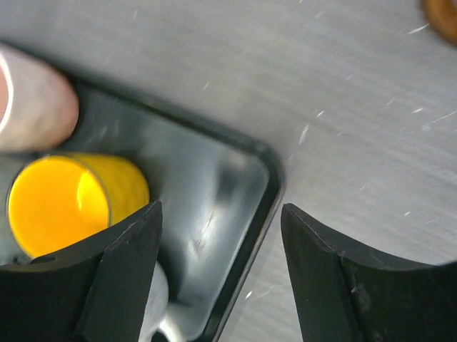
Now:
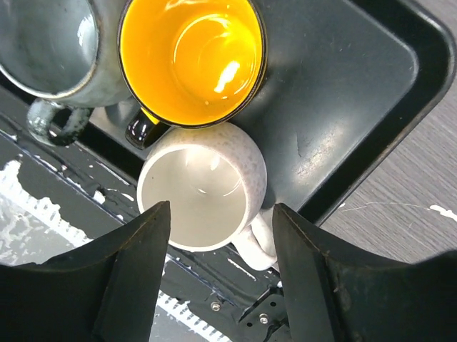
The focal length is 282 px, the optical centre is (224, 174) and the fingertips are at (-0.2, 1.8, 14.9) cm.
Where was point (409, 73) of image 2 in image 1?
[262, 177]
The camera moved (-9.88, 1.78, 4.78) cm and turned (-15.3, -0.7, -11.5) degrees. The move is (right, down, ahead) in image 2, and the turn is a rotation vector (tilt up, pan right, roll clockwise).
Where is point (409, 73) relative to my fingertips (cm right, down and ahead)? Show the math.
In image 1: (262, 177)
Lens distortion: small
Corrected for the turn = (262, 177) rotated by (15.3, 0.7, 11.5) degrees = (273, 109)
Parallax in x = 273 - 409 = -136 px
Pixels from centre = 273 - 224 = 49 px
Depth = (focal length × move right - pixels from centre × move ahead) / parallax = (282 × (-9.88) - 49 × 4.78) / (-136) = (-2786.16 - 234.22) / (-136) = -3020.38 / (-136) = 22.2 cm
Right of the camera ≈ 14.8 cm
Down from the camera ≈ -8.1 cm
From the fingertips = (right, down, depth) - fingertips = (14.8, -8.1, 22.2) - (-0.2, 1.8, 14.9) = (15.0, -9.9, 7.3) cm
Between the fingers? no
